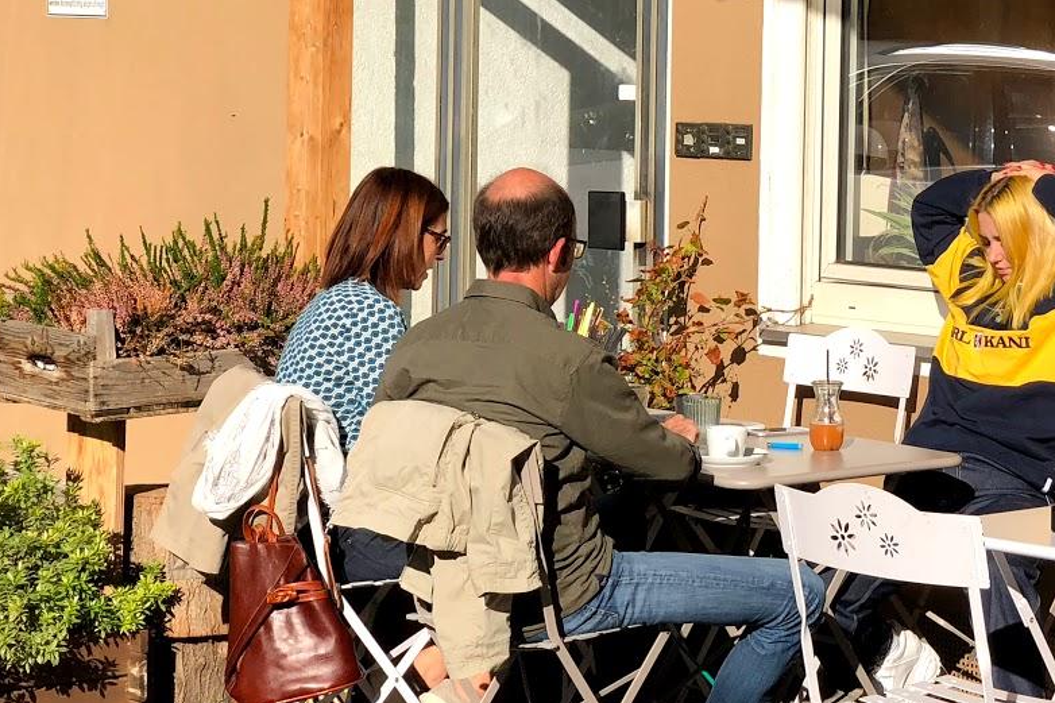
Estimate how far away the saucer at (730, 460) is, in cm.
530.1
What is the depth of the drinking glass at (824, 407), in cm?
557.8
